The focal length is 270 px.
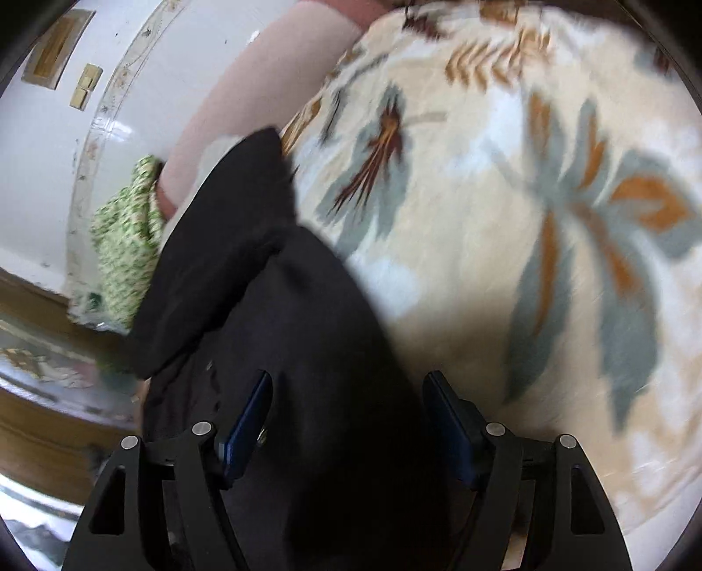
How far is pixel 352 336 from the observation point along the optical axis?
136 millimetres

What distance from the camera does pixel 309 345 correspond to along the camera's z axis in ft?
0.47

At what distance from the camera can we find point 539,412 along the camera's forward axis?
0.254ft

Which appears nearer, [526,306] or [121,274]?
[526,306]

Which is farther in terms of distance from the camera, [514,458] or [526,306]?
[526,306]

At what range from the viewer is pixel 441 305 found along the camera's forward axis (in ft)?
0.41

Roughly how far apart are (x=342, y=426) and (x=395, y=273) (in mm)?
89

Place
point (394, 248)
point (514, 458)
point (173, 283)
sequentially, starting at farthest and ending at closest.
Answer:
point (173, 283) → point (394, 248) → point (514, 458)

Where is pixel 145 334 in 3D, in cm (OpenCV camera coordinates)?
(-27.7, 4.4, 29.5)

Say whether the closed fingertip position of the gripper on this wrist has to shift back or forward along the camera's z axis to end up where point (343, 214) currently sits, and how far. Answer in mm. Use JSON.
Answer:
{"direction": "forward", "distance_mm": 80}

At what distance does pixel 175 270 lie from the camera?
24.5cm

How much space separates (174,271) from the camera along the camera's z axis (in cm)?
24.6

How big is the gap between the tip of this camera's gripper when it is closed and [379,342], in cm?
2.3

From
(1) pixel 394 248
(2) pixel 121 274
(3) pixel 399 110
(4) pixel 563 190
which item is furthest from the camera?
(2) pixel 121 274

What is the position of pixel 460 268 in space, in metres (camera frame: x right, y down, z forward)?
(0.056, -0.017, 0.125)

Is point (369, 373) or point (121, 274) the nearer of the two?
point (369, 373)

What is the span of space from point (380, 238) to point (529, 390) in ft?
0.42

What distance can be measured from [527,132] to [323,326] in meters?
0.17

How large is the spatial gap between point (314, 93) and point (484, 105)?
45.7 centimetres

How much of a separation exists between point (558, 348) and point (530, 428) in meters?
0.03

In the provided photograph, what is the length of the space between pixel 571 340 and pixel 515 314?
0.03 meters

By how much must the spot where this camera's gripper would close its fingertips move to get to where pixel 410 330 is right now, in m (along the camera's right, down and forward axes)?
(0.031, -0.022, 0.005)

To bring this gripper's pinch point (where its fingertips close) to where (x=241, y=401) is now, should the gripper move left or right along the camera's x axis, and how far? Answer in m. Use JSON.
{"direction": "left", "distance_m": 0.040}

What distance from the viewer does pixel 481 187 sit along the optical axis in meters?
0.13

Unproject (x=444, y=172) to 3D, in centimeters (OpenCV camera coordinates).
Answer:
(6.2, -8.3, 14.9)

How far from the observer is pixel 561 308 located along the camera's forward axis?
0.272 ft

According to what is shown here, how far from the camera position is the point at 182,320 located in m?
0.24
